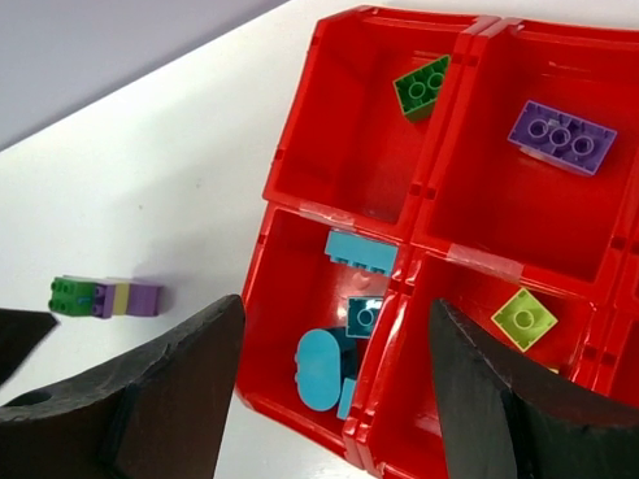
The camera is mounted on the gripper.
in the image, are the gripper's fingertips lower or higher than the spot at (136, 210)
lower
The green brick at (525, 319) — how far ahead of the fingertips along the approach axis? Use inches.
4.0 inches
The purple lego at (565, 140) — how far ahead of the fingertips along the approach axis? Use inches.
7.8 inches
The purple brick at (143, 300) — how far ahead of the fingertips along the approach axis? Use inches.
7.5 inches
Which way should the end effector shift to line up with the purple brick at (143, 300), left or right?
left
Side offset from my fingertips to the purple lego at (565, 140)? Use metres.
0.151 metres right
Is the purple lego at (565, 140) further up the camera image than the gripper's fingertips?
yes
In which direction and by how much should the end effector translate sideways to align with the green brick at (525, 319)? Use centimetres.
12.2 centimetres right
